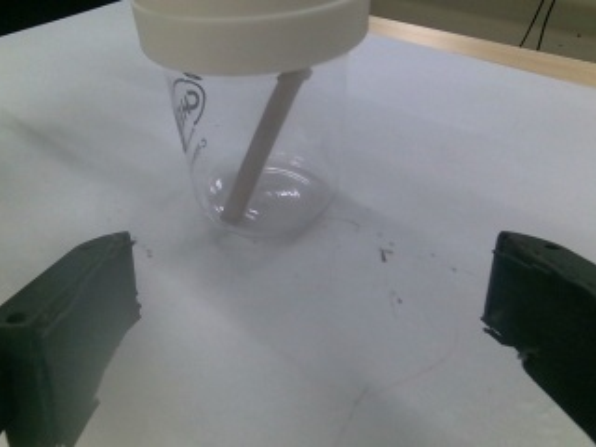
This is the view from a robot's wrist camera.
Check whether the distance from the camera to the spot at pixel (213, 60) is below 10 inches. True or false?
True
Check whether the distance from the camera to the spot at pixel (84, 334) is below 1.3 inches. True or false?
False
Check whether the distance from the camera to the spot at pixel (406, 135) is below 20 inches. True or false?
True
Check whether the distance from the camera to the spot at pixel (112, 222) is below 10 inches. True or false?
True
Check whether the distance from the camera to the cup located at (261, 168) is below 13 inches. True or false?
True
